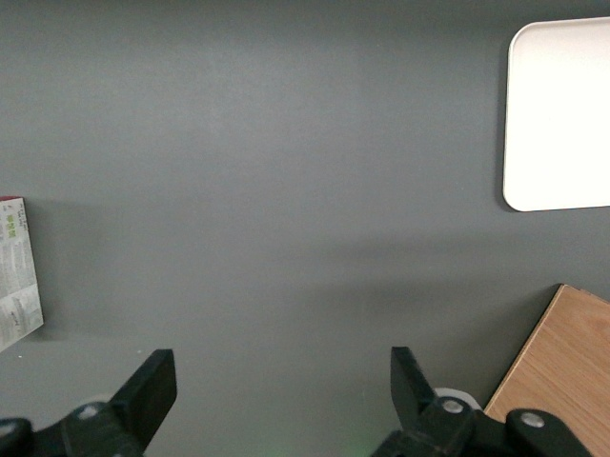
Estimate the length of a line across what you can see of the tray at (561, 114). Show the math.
Physical size ~ 26.6 cm
Opposite edges: (556, 21), (556, 208)
Size in pixels = 208 - 21 = 187 px
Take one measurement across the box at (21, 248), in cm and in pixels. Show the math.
Physical size ~ 22.4 cm
Opposite edges: (21, 198), (21, 338)
Size in pixels = 338 - 198 = 140 px
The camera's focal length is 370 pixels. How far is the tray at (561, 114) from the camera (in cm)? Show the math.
Depth = focal length * physical size / size in pixels = 370 * 26.6 / 187 = 52.6 cm
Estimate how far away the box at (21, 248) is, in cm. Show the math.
Depth = focal length * physical size / size in pixels = 370 * 22.4 / 140 = 59.2 cm
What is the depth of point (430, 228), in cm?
57.7
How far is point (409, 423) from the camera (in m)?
0.116
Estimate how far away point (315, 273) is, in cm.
59.2
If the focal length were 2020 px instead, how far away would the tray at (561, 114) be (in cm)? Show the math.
Depth = focal length * physical size / size in pixels = 2020 * 26.6 / 187 = 287.3 cm
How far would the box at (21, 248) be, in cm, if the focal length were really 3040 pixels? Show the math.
Depth = focal length * physical size / size in pixels = 3040 * 22.4 / 140 = 486.4 cm
